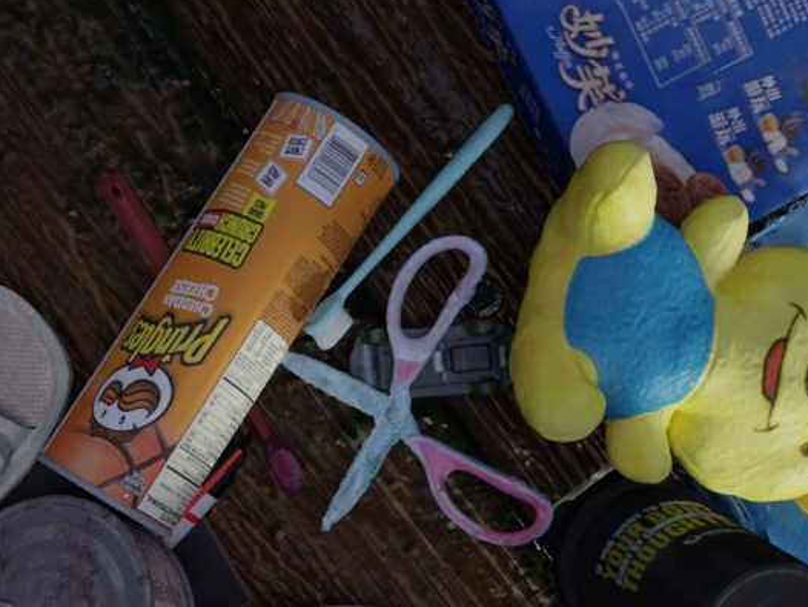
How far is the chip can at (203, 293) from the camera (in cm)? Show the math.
Edge pixels: (348, 119), (99, 500)
Real size across the view ~ 22.5 cm
Size in the image = sqrt((348 - 99)**2 + (500 - 119)**2) = 455 px
Focal length ~ 1410 px
Depth = focal length * real size / size in the image = 1410 * 22.5 / 455 = 69.7 cm
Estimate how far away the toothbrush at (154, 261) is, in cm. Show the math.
Edge pixels: (108, 177), (301, 488)
Real size across the view ~ 19.2 cm
Size in the image = sqrt((301 - 108)**2 + (488 - 177)**2) = 366 px
Depth = focal length * real size / size in the image = 1410 * 19.2 / 366 = 74.0 cm
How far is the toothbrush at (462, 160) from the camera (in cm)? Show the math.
Edge pixels: (510, 104), (314, 340)
Real size across the view ~ 15.7 cm
Size in the image = sqrt((510 - 314)**2 + (340 - 104)**2) = 307 px
Depth = focal length * real size / size in the image = 1410 * 15.7 / 307 = 72.1 cm
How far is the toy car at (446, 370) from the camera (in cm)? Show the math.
Edge pixels: (348, 366), (508, 354)
Real size across the view ~ 8.5 cm
Size in the image = sqrt((508 - 348)**2 + (366 - 354)**2) = 160 px
Depth = focal length * real size / size in the image = 1410 * 8.5 / 160 = 74.9 cm
